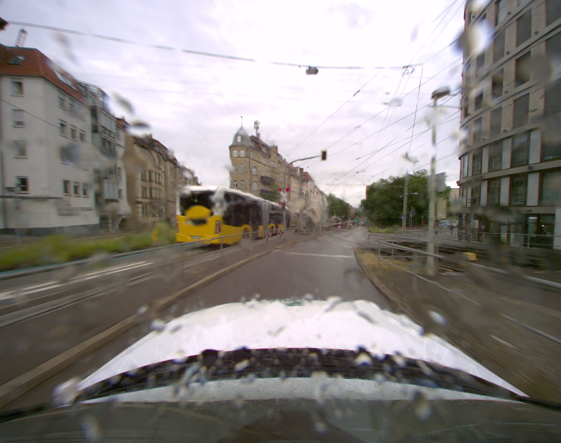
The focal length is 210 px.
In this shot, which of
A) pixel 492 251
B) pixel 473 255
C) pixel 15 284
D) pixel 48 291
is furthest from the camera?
pixel 492 251

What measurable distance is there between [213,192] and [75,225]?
904 inches

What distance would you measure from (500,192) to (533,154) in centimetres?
317

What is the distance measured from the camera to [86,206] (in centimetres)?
2453

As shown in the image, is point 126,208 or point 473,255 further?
point 126,208

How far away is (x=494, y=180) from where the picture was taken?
17.1 metres

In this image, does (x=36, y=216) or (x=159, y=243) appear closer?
(x=159, y=243)

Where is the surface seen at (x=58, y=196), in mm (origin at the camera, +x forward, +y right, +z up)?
(20853, -22395, 2344)

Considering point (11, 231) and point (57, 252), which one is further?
point (11, 231)

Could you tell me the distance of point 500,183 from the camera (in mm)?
16557

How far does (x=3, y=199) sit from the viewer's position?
18.6m

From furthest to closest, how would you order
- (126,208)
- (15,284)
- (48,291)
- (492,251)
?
(126,208), (492,251), (15,284), (48,291)

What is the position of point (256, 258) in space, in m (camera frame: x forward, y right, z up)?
(8.69, -1.14, -1.55)

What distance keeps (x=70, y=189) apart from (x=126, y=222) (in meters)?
14.7

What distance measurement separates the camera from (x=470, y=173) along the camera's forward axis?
1985 cm

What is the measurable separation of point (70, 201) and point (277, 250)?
24758 mm

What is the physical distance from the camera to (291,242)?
14.6m

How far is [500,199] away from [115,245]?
26182mm

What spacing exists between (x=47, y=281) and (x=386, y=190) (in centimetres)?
5254

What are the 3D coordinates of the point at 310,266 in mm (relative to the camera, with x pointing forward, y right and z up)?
(7344, 911, -1584)

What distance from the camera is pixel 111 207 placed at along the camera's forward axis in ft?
90.2

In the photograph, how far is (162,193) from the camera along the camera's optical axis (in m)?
47.2

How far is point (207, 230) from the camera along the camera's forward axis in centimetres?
1048
